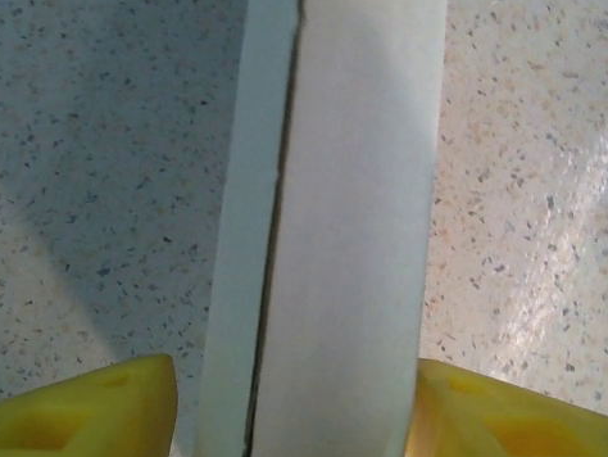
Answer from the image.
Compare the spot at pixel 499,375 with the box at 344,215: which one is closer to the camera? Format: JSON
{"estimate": "box at 344,215"}
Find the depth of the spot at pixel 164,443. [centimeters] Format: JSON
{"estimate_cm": 9.0}
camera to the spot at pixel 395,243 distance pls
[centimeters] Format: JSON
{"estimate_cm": 7.3}
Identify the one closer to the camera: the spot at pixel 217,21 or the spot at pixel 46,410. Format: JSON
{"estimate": "spot at pixel 46,410"}
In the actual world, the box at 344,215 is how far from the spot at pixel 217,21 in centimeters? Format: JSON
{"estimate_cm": 17.2}
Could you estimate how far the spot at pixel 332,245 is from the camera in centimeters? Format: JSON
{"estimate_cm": 6.9}
